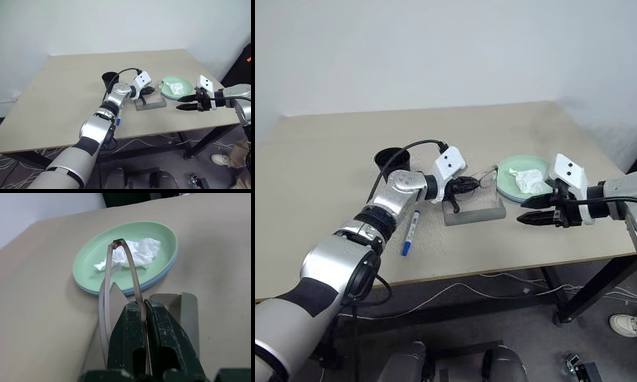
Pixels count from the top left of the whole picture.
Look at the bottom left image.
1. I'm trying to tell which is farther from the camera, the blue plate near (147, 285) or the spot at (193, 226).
The spot at (193, 226)
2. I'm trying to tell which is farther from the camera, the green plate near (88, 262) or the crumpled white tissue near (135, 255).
The green plate
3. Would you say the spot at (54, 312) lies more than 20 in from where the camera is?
No
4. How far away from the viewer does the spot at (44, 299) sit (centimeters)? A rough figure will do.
28 cm
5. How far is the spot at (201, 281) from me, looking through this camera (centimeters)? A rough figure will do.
21 cm
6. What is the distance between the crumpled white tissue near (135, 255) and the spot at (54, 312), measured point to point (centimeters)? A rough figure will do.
16 cm
